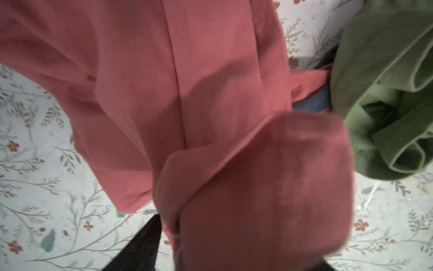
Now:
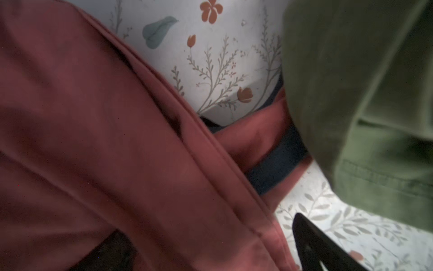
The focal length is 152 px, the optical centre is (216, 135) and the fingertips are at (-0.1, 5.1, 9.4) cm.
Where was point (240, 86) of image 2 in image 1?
[293, 55]
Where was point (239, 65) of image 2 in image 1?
[298, 41]
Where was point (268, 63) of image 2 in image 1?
[316, 50]
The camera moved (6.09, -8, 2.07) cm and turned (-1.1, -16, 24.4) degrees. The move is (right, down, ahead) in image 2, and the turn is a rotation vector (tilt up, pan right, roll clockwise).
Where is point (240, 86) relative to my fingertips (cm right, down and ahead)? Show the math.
In image 1: (293, 55)
Lens distortion: small
Without the rotation = (293, 55) rotated by (1.1, 16, -24.4) degrees = (304, -2)
Disparity in y = -2 - 86 = -88 px
Pixels from centre = -2 - 135 = -137 px
Depth = (focal length * move down - pixels from centre * move ahead) / disparity = (152 * (-8) - (-137) * 2.07) / (-88) = (-1216 - (-283.59)) / (-88) = -932.41 / (-88) = 10.6 cm
Right of the camera: about 1.7 cm
Down from the camera: about -3.2 cm
From the fingertips = (right, down, depth) - fingertips = (1.7, -3.2, 10.6) - (-0.1, 5.1, 9.4) = (1.8, -8.3, 1.2) cm
Between the fingers? no
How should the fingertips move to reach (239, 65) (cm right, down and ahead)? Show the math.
In image 1: (298, 41)
Lens distortion: small
Without the rotation = (298, 41) rotated by (1.1, 16, -24.4) degrees = (303, -20)
Disparity in y = -20 - 65 = -85 px
Pixels from centre = -20 - 135 = -155 px
Depth = (focal length * move down - pixels from centre * move ahead) / disparity = (152 * (-8) - (-155) * 2.07) / (-85) = (-1216 - (-320.85)) / (-85) = -895.15 / (-85) = 10.5 cm
Right of the camera: about 1.6 cm
Down from the camera: about -4.5 cm
From the fingertips = (right, down, depth) - fingertips = (1.6, -4.5, 10.5) - (-0.1, 5.1, 9.4) = (1.7, -9.6, 1.1) cm
Between the fingers? no
